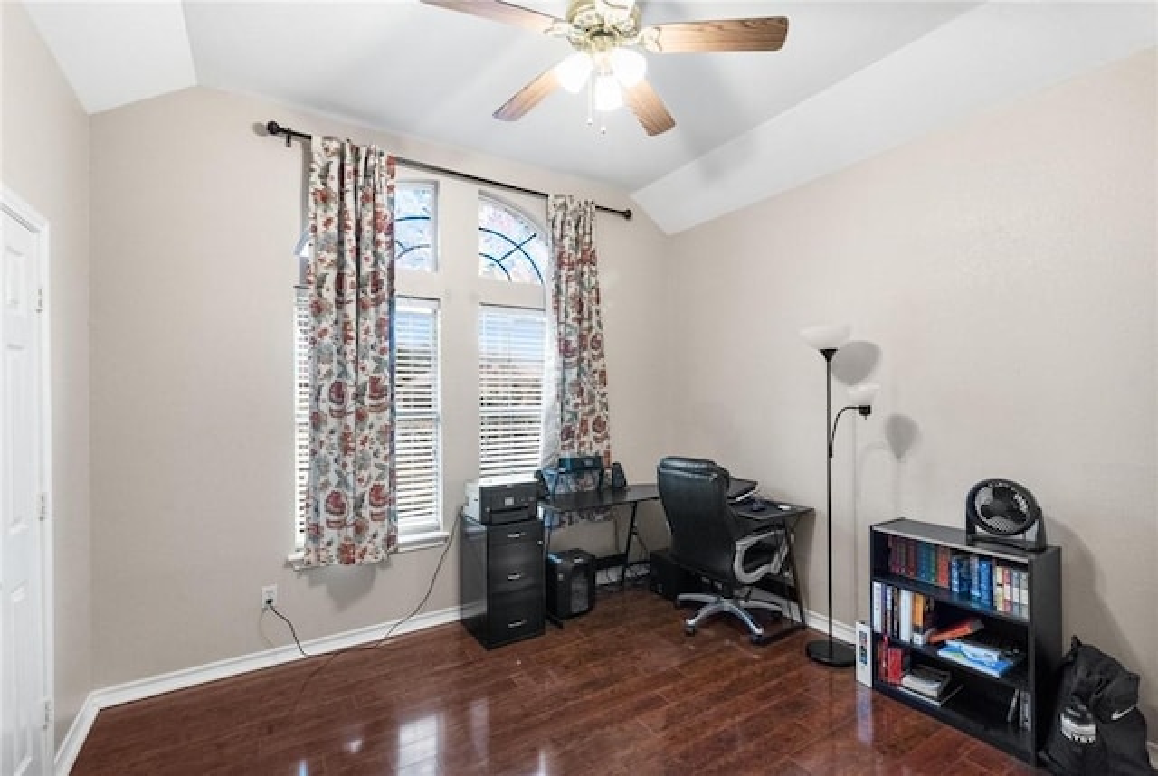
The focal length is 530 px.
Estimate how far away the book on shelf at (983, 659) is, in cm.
231.2
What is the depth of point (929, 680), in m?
2.54
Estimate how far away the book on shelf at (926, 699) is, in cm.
249.6
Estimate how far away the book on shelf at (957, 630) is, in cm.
252.9
